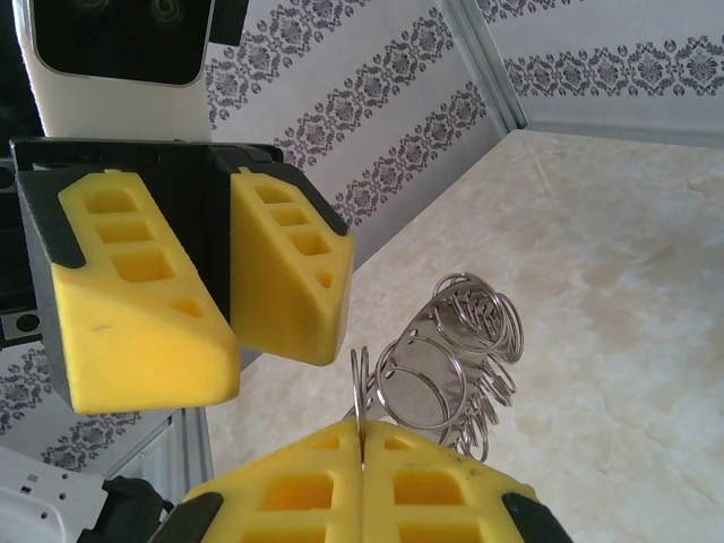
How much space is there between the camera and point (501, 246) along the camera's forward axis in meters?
0.581

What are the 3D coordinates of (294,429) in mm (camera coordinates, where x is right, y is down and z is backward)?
(-86, 194, -562)

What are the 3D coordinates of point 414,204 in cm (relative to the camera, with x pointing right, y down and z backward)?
(9.5, -13.1, -80.9)

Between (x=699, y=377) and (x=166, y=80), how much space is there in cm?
40.5

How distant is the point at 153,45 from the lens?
127 millimetres

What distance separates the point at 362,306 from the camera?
66.7 cm

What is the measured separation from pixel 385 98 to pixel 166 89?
2.081 ft

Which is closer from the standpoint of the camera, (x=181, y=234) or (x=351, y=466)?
(x=351, y=466)

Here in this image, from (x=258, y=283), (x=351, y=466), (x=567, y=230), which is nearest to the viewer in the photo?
(x=351, y=466)

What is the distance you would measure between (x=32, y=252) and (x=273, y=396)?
0.570m

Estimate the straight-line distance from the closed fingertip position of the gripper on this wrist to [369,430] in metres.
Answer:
0.011

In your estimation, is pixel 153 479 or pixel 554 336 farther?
pixel 153 479

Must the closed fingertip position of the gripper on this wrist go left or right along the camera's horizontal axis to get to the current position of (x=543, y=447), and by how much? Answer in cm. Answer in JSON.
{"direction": "right", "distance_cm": 15.2}

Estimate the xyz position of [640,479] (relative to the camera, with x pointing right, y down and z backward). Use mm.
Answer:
(201, 146, -317)

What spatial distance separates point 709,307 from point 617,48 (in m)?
0.358

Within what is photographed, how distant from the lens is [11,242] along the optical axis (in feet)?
0.412

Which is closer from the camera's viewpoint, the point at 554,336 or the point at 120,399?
the point at 120,399

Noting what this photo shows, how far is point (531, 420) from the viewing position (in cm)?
39.5

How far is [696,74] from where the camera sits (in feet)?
1.614

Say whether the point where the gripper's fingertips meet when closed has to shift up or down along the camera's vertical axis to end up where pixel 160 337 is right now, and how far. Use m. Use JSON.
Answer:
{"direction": "up", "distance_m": 0.024}

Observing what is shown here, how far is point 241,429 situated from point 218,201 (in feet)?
1.819

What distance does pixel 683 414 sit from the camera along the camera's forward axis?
32.9cm

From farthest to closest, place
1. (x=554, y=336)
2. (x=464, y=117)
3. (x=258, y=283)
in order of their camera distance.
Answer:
1. (x=464, y=117)
2. (x=554, y=336)
3. (x=258, y=283)

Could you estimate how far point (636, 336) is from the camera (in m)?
0.392

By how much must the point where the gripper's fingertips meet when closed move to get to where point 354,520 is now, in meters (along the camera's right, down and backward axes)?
(-0.002, -0.003, 0.036)

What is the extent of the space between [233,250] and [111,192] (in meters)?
0.039

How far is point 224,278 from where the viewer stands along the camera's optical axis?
14.7 centimetres
